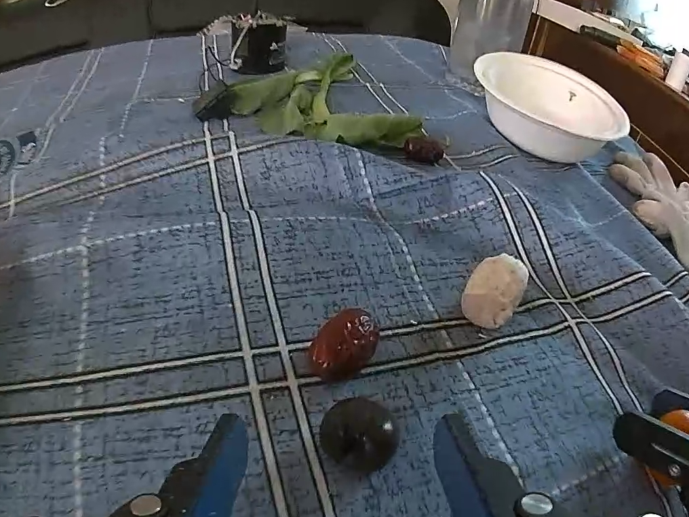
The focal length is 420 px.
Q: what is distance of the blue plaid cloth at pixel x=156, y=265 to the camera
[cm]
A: Roughly 17.5cm.
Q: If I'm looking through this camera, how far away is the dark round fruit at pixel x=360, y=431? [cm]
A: Roughly 12.8cm.
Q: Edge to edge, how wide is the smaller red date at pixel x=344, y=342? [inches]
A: Roughly 0.8in.
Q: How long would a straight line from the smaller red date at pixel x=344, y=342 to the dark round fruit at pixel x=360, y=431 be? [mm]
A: Roughly 35mm.
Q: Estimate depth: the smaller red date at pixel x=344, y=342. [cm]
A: Roughly 15.0cm.
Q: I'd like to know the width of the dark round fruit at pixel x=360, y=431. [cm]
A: Roughly 2.5cm.
